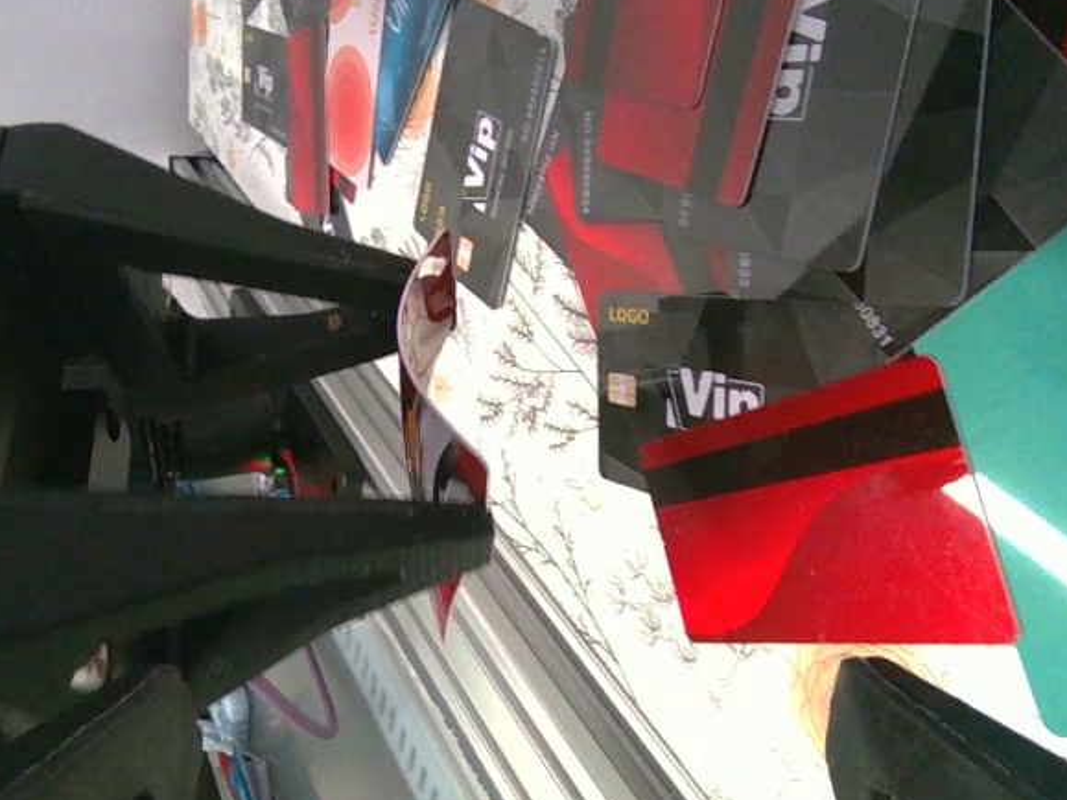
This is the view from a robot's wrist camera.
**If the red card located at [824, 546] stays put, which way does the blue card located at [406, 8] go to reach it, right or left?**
right

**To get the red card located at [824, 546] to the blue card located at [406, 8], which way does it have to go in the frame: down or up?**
up

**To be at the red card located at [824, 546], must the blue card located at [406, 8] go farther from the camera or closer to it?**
closer

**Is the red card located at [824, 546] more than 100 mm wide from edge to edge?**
No

